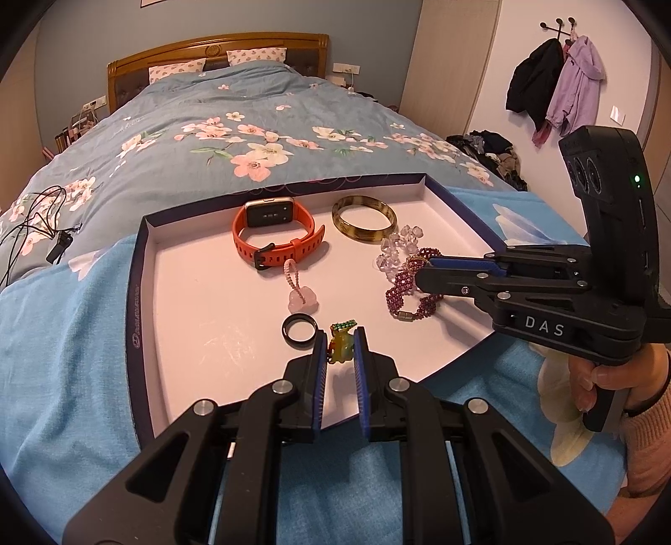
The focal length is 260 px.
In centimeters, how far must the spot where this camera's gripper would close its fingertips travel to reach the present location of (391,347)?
4.6

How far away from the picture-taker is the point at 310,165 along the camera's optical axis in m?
0.449

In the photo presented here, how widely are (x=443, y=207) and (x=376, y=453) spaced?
25.1 cm

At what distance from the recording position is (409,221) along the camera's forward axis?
0.256 meters

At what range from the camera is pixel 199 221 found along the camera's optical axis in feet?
0.636

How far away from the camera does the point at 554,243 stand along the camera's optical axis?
0.948ft

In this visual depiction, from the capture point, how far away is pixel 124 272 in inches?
6.25

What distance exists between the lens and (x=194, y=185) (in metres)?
0.347

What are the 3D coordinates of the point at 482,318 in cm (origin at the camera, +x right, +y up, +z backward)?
(11.6, -3.9, -18.3)

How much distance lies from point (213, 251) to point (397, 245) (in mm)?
151

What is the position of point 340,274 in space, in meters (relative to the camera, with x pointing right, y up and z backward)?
(0.002, -0.003, -0.193)

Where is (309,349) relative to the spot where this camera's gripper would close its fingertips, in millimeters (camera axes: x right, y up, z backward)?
(-17, -13, -19)

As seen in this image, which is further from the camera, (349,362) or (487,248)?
(487,248)

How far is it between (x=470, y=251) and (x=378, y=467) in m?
0.217

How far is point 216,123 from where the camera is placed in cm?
55.9

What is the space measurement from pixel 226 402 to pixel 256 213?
0.147 m

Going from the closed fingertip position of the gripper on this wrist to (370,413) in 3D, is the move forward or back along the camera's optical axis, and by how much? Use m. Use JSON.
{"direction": "back", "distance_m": 0.060}

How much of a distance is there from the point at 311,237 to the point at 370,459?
154 millimetres

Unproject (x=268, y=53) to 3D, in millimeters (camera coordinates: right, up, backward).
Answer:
(-495, 1533, -1293)

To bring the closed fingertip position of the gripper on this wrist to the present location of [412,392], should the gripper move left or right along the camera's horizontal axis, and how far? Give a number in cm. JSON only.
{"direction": "right", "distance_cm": 2.4}

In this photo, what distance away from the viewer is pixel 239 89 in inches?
43.45

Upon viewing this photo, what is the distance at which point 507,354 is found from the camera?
0.163 meters

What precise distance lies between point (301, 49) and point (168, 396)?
2.223 meters

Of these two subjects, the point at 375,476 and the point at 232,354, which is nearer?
the point at 375,476

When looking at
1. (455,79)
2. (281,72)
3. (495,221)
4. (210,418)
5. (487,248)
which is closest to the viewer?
(210,418)

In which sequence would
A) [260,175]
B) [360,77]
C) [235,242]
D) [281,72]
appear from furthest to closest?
[360,77] > [281,72] > [260,175] > [235,242]

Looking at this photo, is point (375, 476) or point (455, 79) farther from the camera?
point (455, 79)
